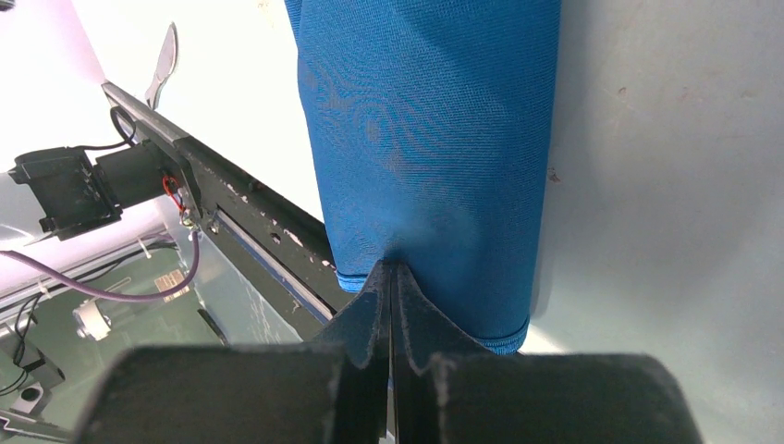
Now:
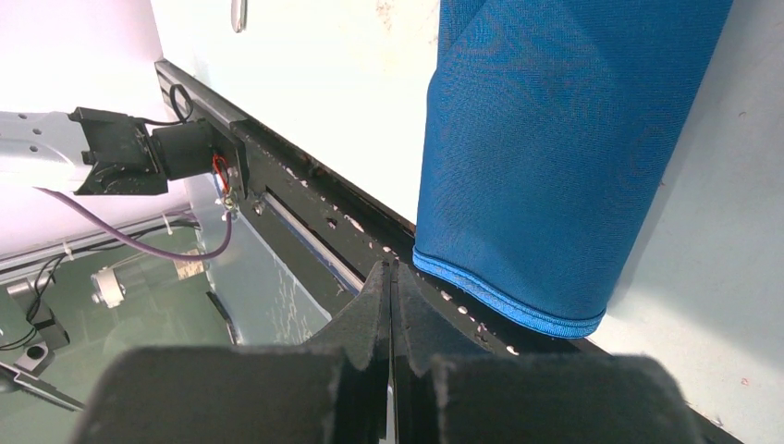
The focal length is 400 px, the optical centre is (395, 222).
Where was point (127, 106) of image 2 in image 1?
[80, 134]
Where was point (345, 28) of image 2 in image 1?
[237, 31]
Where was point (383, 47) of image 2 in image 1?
[273, 48]
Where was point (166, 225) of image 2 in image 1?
[143, 249]
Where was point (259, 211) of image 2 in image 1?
[215, 229]
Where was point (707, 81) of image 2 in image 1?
[579, 53]
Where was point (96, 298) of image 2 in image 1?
[81, 333]
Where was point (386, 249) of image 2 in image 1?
[325, 263]
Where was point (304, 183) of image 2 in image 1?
[244, 199]
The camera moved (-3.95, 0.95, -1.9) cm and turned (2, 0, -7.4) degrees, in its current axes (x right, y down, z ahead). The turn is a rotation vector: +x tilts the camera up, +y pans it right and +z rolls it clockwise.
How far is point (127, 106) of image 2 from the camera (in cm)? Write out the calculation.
Match in image 1: (80, 134)
Lens distortion: small
Without the rotation = (80, 134) rotated by (-2, 0, 7.4) degrees = (96, 109)
Disparity in x = 96 - 127 = -31 px
Pixels from centre = 96 - 395 = -299 px
Depth = (focal length * move right - pixels from centre * move ahead) / disparity = (400 * (-3.95) - (-299) * (-1.9)) / (-31) = (-1580 - 568.1) / (-31) = -2148.1 / (-31) = 69.3 cm
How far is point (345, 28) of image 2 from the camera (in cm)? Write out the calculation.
Match in image 1: (237, 31)
Lens distortion: small
Without the rotation = (237, 31) rotated by (-2, 0, 7.4) degrees = (264, 30)
Disparity in x = 264 - 345 = -81 px
Pixels from centre = 264 - 395 = -131 px
Depth = (focal length * move right - pixels from centre * move ahead) / disparity = (400 * (-3.95) - (-131) * (-1.9)) / (-81) = (-1580 - 248.9) / (-81) = -1828.9 / (-81) = 22.6 cm
